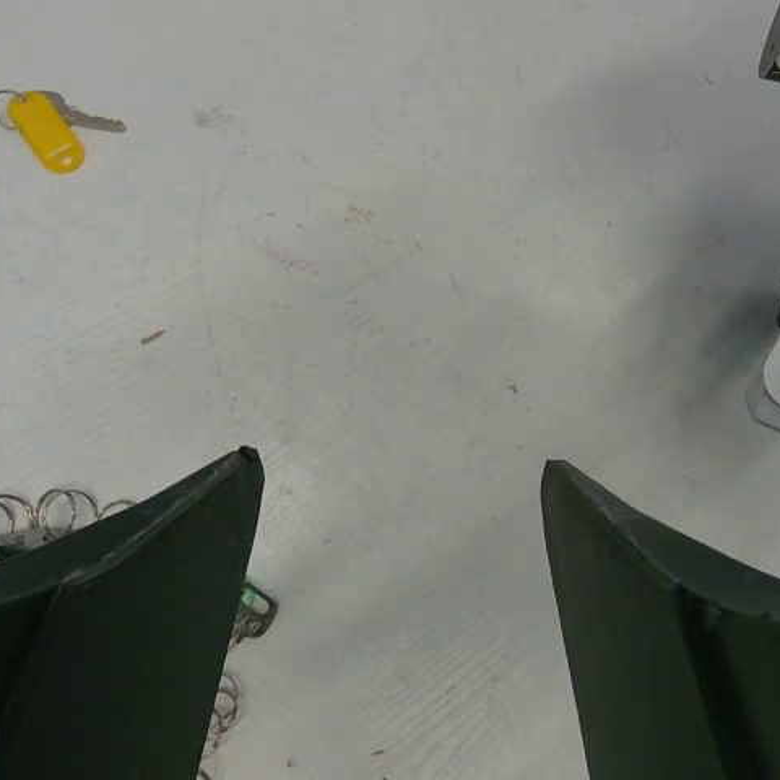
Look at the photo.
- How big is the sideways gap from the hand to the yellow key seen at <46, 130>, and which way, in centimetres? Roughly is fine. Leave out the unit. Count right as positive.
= -19
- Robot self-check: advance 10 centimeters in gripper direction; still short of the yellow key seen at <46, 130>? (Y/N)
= Y.
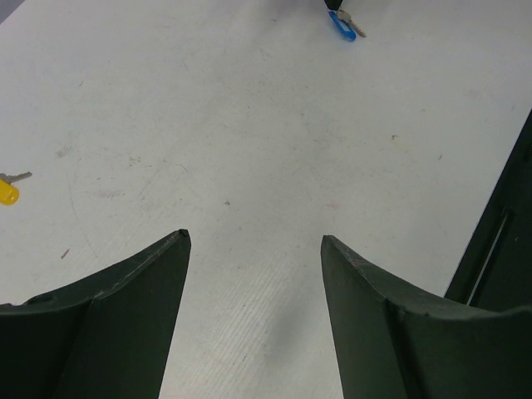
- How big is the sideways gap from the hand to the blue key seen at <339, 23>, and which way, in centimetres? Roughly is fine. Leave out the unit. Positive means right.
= +9
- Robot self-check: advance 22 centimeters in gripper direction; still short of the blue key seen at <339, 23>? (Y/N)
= Y.
